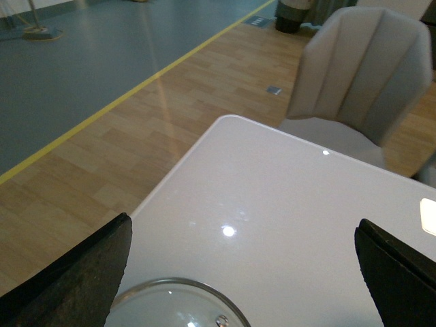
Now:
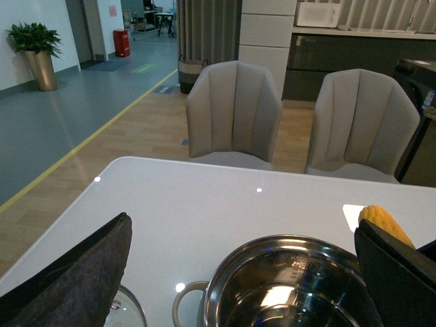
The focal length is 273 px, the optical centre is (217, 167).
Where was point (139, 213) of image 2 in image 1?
[250, 199]
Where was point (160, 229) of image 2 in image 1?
[275, 230]
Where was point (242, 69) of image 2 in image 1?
[388, 20]
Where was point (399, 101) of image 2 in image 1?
out of view
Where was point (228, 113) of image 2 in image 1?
[348, 75]
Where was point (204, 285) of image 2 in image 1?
out of view
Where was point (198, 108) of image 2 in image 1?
[314, 63]
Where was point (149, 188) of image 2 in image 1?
[261, 166]
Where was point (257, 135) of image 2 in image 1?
[376, 110]
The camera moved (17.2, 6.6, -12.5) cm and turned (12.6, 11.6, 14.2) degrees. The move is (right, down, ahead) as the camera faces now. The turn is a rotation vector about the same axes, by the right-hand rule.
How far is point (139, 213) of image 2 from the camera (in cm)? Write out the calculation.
Same point in image 1: (250, 199)
Lens distortion: small
With the camera's turn undone = (250, 199) rotated by (-12.6, -11.6, -14.2) degrees = (210, 259)
Disparity in x = 210 - 139 = 71 px
Pixels from centre = 210 - 217 = -7 px
Depth = (focal length * move right - pixels from centre * move ahead) / disparity = (273 * 17.2 - (-7) * (-12.5)) / 71 = (4695.6 - 87.5) / 71 = 4608.1 / 71 = 64.9 cm
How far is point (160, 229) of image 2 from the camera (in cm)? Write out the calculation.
Same point in image 1: (275, 230)
Lens distortion: small
With the camera's turn undone = (275, 230) rotated by (-12.6, -11.6, -14.2) degrees = (243, 284)
Disparity in x = 243 - 160 = 83 px
Pixels from centre = 243 - 217 = 26 px
Depth = (focal length * move right - pixels from centre * move ahead) / disparity = (273 * 17.2 - 26 * (-12.5)) / 83 = (4695.6 - (-325)) / 83 = 5020.6 / 83 = 60.5 cm
